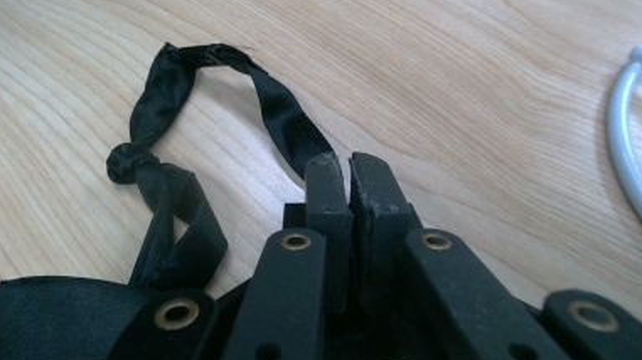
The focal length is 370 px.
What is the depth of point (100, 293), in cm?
8.3
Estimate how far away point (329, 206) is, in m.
0.079
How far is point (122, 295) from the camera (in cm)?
8.3
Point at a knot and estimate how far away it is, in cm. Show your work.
Pixel: (130, 155)
Edges: (109, 178), (145, 147)
Size in pixels = sqrt((145 - 109)**2 + (178 - 147)**2) = 48 px
Physical size ~ 1.5 cm
Depth = focal length * physical size / size in pixels = 370 * 1.5 / 48 = 11.6 cm
